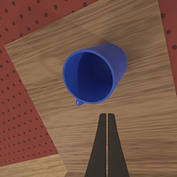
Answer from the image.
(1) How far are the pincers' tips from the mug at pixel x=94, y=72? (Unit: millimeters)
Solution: Approximately 187 mm.
